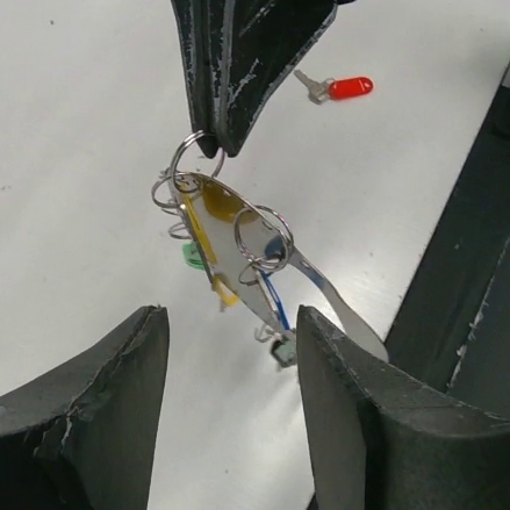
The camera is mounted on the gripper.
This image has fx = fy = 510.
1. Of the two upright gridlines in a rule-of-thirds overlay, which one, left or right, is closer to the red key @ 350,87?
right
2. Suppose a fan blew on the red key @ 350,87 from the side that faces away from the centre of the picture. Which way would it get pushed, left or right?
left
